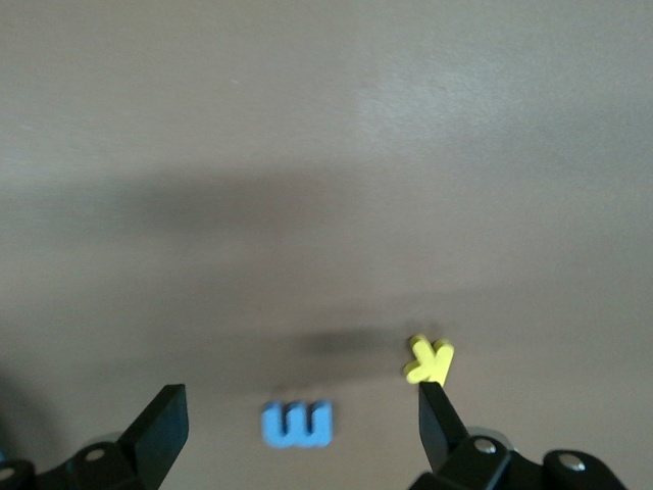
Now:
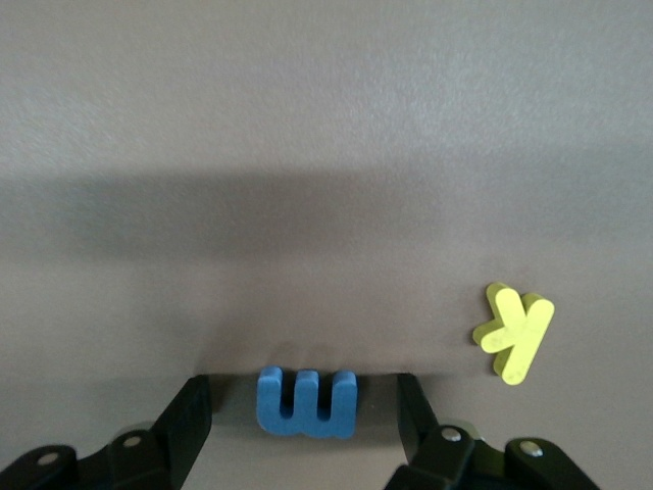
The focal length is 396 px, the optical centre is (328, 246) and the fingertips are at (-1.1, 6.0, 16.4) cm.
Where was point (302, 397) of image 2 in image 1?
[293, 421]
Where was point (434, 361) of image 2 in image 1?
[380, 390]
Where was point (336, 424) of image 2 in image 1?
[317, 436]
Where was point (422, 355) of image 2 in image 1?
[372, 385]
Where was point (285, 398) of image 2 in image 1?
[281, 423]
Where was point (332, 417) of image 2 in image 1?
[314, 432]
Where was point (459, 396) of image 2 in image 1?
[399, 412]
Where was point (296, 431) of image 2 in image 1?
[290, 444]
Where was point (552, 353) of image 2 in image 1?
[455, 381]
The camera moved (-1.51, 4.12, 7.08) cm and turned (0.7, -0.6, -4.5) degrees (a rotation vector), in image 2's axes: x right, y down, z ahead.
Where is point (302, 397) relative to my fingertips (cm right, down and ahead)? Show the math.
Match in image 1: (293, 421)
Lens distortion: small
Without the rotation = (293, 421) rotated by (-0.7, 0.6, 4.5) degrees = (283, 423)
Disparity in y = 423 - 397 = 26 px
Pixels from centre = 423 - 246 = 177 px
Depth = (focal length * move down - pixels from centre * move ahead) / disparity = (396 * 4.12 - 177 * 7.08) / 26 = (1631.52 - 1253.16) / 26 = 378.36 / 26 = 14.6 cm
Right of the camera = (x - centre x) * depth / focal length = (302 - 328) * 14.6 / 396 = -1.0 cm
Down from the camera = (y - centre y) * depth / focal length = (397 - 246) * 14.6 / 396 = 5.6 cm
Offset = (right, down, depth) - fingertips = (-1.0, 5.6, 14.6) - (-1.1, 6.0, 16.4) = (0.1, -0.4, -1.8) cm
Between the fingers? yes
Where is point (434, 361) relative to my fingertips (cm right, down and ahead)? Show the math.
Match in image 1: (380, 390)
Lens distortion: small
Without the rotation = (380, 390) rotated by (-0.7, 0.6, 4.5) degrees = (373, 400)
Disparity in x = 373 - 434 = -61 px
Pixels from centre = 373 - 328 = 45 px
Depth = (focal length * move right - pixels from centre * move ahead) / disparity = (396 * (-1.51) - 45 * 7.08) / (-61) = (-597.96 - 318.6) / (-61) = -916.56 / (-61) = 15.0 cm
Right of the camera = (x - centre x) * depth / focal length = (434 - 328) * 15.0 / 396 = 4.0 cm
Down from the camera = (y - centre y) * depth / focal length = (361 - 246) * 15.0 / 396 = 4.4 cm
Offset = (right, down, depth) - fingertips = (4.0, 4.4, 15.0) - (-1.1, 6.0, 16.4) = (5.1, -1.6, -1.4) cm
Between the fingers? no
